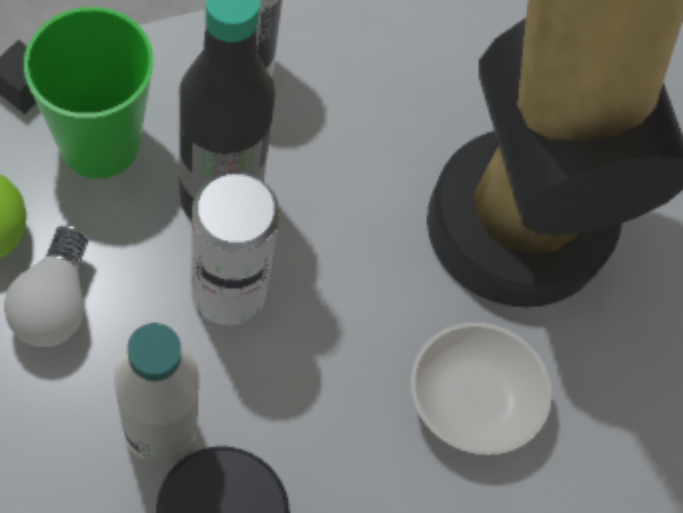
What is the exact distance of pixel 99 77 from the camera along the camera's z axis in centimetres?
82.9

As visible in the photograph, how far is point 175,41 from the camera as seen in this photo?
89.6 centimetres

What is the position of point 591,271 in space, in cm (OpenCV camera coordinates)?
(16.4, 1.1, 81.9)

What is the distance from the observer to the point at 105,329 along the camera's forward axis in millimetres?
792

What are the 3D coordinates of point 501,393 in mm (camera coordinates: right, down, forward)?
(106, 93, 805)

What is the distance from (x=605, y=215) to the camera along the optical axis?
73.6 cm

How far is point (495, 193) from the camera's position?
784 millimetres

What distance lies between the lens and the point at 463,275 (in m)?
0.823

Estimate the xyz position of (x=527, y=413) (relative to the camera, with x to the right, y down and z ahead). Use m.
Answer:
(0.121, 0.105, 0.792)

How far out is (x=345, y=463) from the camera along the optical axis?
0.775 meters

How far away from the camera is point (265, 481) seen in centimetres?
72.7

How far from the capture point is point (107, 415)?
767mm
